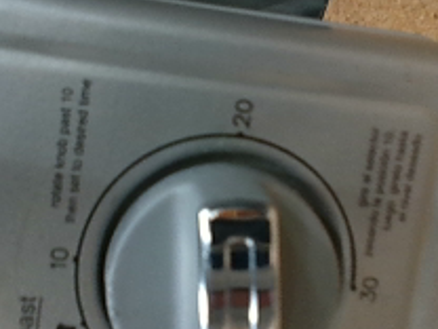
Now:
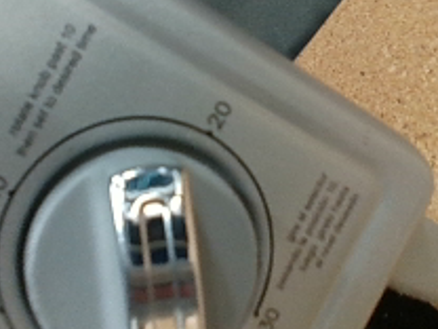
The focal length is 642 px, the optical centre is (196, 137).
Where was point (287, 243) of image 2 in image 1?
[361, 209]
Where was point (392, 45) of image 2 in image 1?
out of view
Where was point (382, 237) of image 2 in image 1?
out of view
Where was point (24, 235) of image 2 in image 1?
[103, 290]
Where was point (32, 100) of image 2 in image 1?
[60, 169]
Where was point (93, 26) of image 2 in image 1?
[88, 80]
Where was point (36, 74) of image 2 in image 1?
[55, 145]
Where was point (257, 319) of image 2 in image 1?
[357, 292]
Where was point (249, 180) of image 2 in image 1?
[298, 163]
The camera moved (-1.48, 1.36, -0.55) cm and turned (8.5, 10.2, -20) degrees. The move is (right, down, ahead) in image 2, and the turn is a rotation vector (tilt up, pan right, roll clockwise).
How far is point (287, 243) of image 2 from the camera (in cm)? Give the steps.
Same point in image 1: (361, 209)
Lens distortion: small
With the camera's turn undone = (361, 209) rotated by (-8.5, -10.2, 20) degrees = (198, 336)
Shift in y = 336 - 243 = 93 px
Pixels from centre = 336 - 137 = 199 px
Depth = (focal length · move down - pixels from centre · move ahead) / shift = (642 · 1.36 - 199 · (-0.55)) / 93 = (873.12 - (-109.45)) / 93 = 982.57 / 93 = 10.6 cm
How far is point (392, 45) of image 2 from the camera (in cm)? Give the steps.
Same point in image 1: out of view, so can't triangulate
Depth by eye ≈ 28.9 cm
